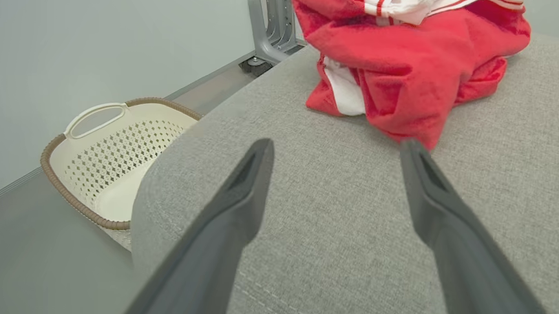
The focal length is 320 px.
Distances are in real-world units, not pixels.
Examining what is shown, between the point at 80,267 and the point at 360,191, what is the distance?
55.0 cm

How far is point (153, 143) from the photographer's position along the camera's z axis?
0.73 m

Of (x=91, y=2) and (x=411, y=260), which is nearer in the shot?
(x=411, y=260)

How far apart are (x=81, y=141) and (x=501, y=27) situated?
2.229ft

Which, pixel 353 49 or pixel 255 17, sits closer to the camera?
pixel 353 49

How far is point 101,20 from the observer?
64.3 centimetres

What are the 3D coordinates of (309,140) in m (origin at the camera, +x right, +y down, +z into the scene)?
(0.025, -0.014, 0.253)

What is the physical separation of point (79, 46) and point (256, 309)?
25.45 inches

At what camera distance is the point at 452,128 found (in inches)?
9.32

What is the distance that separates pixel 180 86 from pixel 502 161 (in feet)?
2.59

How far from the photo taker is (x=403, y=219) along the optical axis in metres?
0.19

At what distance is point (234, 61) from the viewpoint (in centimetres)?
97.2

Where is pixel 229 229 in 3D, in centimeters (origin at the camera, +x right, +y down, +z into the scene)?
(-1.1, 1.7, 7.7)

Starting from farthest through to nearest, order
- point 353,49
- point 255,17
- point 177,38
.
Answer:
point 255,17 → point 177,38 → point 353,49

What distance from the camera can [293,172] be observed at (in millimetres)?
234

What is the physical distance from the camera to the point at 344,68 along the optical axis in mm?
241

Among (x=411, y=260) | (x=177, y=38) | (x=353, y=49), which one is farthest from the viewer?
(x=177, y=38)

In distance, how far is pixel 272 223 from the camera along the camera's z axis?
0.21 m

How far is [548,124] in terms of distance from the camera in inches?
8.90

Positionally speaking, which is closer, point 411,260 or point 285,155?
point 411,260

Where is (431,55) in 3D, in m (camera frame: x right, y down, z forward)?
(0.102, -0.068, 0.195)

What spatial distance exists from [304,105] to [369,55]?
0.09 metres
